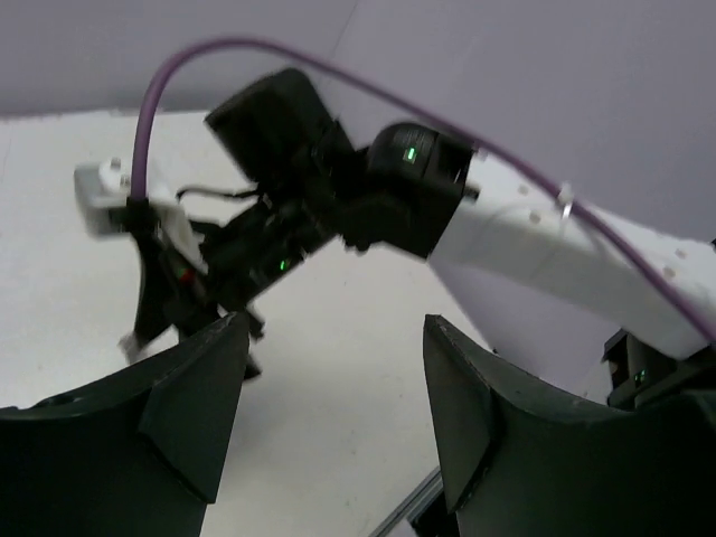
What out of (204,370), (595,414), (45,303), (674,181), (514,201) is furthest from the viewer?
(674,181)

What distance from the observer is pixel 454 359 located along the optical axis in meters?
0.102

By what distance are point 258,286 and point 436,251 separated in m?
0.124

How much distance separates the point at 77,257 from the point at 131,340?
24.3cm

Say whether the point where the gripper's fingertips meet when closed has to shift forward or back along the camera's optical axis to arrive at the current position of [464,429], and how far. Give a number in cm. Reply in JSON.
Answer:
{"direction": "back", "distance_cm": 5.6}

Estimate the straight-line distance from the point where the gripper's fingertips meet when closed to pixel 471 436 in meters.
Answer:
0.070

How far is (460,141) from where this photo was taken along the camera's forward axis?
11.19 inches

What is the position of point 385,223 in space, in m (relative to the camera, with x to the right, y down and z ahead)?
(0.022, -0.030, 0.266)

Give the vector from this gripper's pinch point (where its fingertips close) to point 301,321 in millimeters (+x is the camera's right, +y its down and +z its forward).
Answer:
(-64, 54, 485)

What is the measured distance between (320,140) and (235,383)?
18.1 cm

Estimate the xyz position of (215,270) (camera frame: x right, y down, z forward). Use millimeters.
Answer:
(-88, -2, 289)

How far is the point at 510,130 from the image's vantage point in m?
0.700

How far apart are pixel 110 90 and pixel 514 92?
2.058 feet

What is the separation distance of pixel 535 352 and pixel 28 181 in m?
0.829

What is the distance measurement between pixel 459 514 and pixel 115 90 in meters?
0.778

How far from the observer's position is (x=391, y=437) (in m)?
0.600

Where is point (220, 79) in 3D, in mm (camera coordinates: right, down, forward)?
(-233, -349, 790)

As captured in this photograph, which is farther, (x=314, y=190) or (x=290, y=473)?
(x=290, y=473)

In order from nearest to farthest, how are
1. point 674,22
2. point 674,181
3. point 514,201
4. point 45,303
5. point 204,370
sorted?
point 204,370, point 514,201, point 45,303, point 674,22, point 674,181

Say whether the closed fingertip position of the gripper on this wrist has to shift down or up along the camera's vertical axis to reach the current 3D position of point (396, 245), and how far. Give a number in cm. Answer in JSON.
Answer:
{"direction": "up", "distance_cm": 3.4}

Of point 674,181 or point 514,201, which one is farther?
point 674,181

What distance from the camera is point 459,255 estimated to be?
0.283 m

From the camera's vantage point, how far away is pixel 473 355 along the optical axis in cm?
10.3

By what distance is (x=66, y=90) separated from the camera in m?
0.633

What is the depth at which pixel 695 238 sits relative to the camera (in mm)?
573

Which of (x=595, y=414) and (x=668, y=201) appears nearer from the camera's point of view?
(x=595, y=414)

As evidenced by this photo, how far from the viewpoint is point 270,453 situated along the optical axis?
0.516 meters
